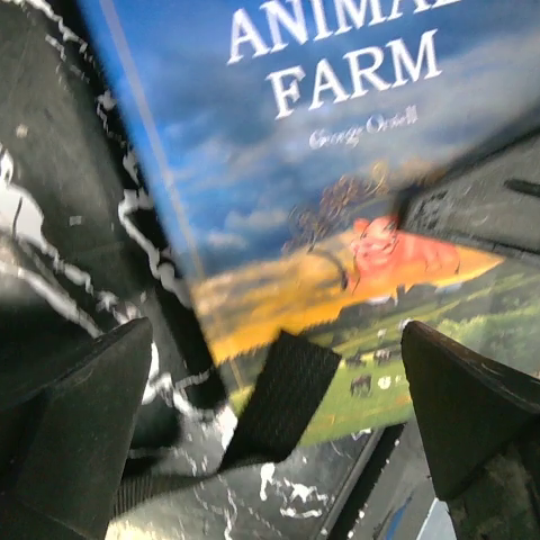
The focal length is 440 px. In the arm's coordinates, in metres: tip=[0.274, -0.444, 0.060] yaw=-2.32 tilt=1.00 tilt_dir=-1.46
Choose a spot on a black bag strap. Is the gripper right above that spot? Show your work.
Black bag strap: pixel (286, 394)
Spot straight below the gripper: (244, 321)
Gap right in the image ≈ 0.015 m
Gap up in the image ≈ -0.031 m
Image right, in the arm's axes = (cos(yaw), sin(yaw)) = (cos(-2.32), sin(-2.32)) = (-0.681, -0.732)
Image up, in the arm's axes = (-sin(yaw), cos(yaw)) = (0.732, -0.681)
Move = gap right × image right + gap up × image up = 0.015 × (-0.681, -0.732) + (-0.031) × (0.732, -0.681) = (-0.033, 0.010) m
Goal = tip + move = (0.274, -0.444) + (-0.033, 0.010) = (0.241, -0.434) m
Distance to move = √((-0.033)² + 0.010²) = 0.034 m
Lined up (within 0.02 m)? 0.034 ≥ 0.02, so no
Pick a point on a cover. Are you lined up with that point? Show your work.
Cover: pixel (370, 168)
Spot straight below the gripper: (244, 321)
Gap right in the image ≈ 0.025 m
Gap up in the image ≈ 0.054 m
Image right, in the arm's axes = (cos(yaw), sin(yaw)) = (cos(-2.32), sin(-2.32)) = (-0.681, -0.732)
Image up, in the arm's axes = (-sin(yaw), cos(yaw)) = (0.732, -0.681)
Move = gap right × image right + gap up × image up = 0.025 × (-0.681, -0.732) + 0.054 × (0.732, -0.681) = (0.023, -0.055) m
Goal = tip + move = (0.274, -0.444) + (0.023, -0.055) = (0.297, -0.499) m
Distance to move = √(0.023² + (-0.055)²) = 0.060 m
Lined up (within 0.02 m)? 0.060 ≥ 0.02, so no
